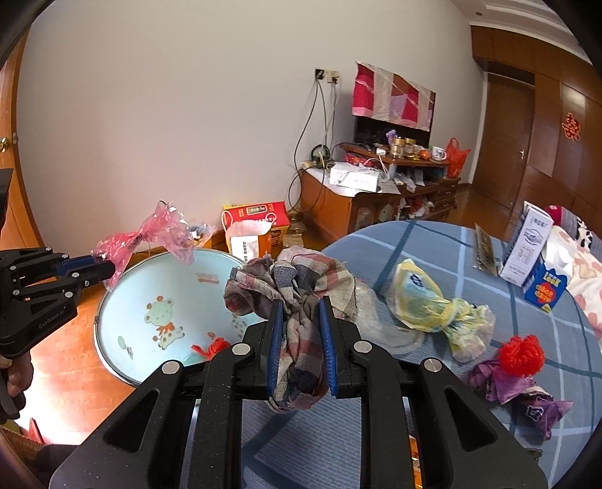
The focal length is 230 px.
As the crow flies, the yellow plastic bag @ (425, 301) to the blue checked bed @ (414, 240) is 6.4 inches.
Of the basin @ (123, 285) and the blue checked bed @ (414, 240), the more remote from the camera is the blue checked bed.
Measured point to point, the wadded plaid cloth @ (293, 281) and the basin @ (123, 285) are 10.7 inches apart.
